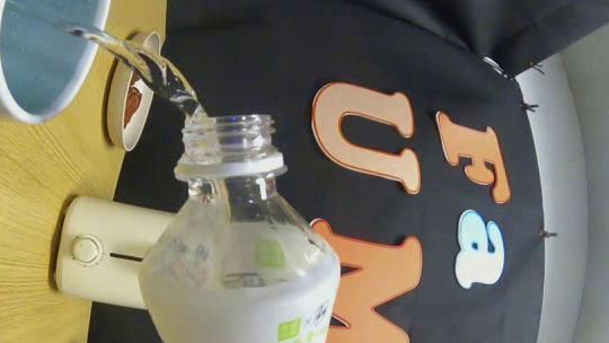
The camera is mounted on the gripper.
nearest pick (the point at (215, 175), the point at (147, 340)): the point at (215, 175)
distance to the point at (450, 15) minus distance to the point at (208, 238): 91.5 centimetres
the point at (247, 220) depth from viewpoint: 9.0 centimetres
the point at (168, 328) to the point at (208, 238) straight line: 3.0 centimetres
